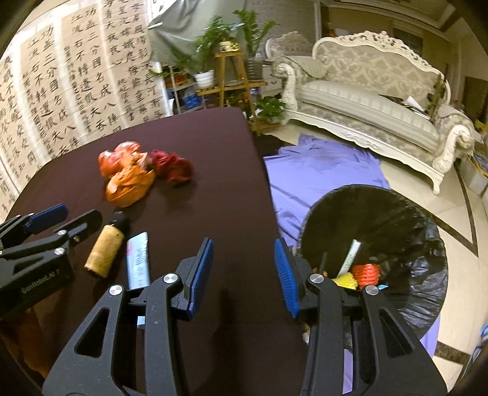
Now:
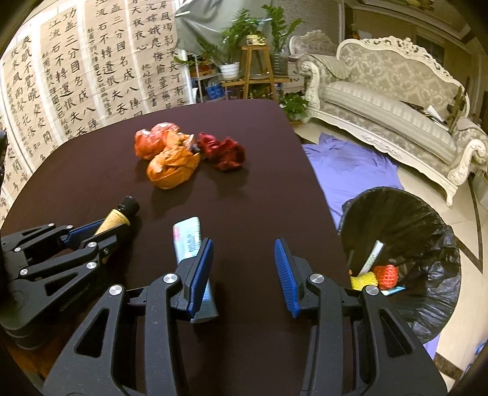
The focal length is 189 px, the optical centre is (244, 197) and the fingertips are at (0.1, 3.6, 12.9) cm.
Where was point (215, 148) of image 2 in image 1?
[162, 165]
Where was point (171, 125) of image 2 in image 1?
[133, 144]
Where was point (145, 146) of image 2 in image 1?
[107, 167]
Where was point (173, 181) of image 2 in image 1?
[128, 199]
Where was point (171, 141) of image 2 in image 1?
[126, 161]
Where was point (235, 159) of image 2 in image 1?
[183, 174]
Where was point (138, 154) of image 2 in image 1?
[103, 175]
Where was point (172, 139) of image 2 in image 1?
[126, 160]
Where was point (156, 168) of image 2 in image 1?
[112, 189]
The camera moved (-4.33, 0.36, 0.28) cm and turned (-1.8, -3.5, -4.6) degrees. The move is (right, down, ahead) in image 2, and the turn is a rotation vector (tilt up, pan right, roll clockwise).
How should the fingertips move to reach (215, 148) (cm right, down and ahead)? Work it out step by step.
In image 1: (162, 165)
Lens distortion: too large to triangulate
Estimated depth ≈ 18.8 cm
Right of the camera ≈ -3.1 cm
Down from the camera ≈ -5.0 cm
From the fingertips = (right, down, depth) - fingertips = (-3.1, -5.0, 18.8) - (0.1, 3.6, 12.9) = (-3.2, -8.6, 5.9) cm
Between the fingers? no
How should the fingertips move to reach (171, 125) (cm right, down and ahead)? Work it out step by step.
In image 1: (133, 144)
Lens distortion: too large to triangulate
Estimated depth ≈ 25.6 cm
Right of the camera ≈ -11.1 cm
Down from the camera ≈ -10.9 cm
From the fingertips = (right, down, depth) - fingertips = (-11.1, -10.9, 25.6) - (0.1, 3.6, 12.9) = (-11.2, -14.5, 12.7) cm
Between the fingers? no
